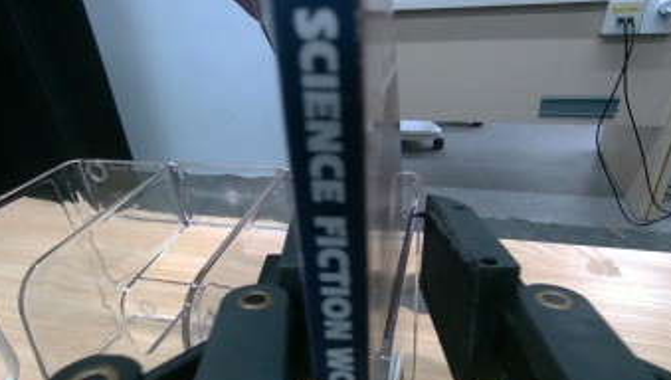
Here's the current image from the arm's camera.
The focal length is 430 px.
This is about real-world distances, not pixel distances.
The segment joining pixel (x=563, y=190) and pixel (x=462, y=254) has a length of 172.6 centimeters.
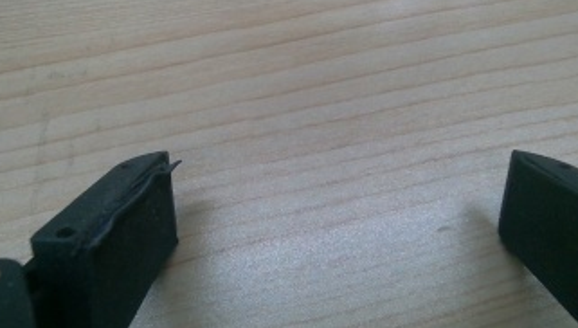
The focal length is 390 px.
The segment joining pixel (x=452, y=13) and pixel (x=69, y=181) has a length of 13.5 centimeters.
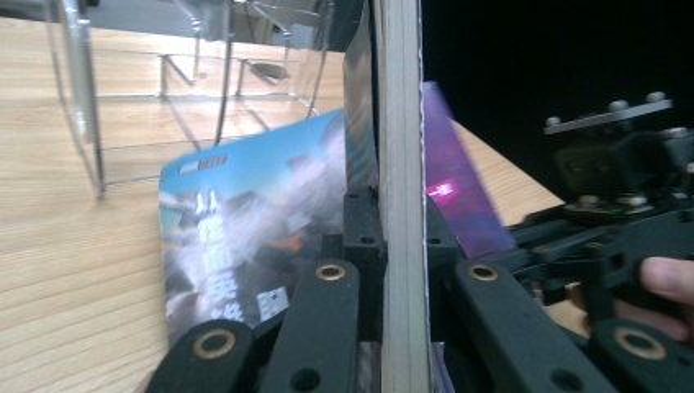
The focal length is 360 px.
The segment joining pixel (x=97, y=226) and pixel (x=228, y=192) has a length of 7.8 centimeters.
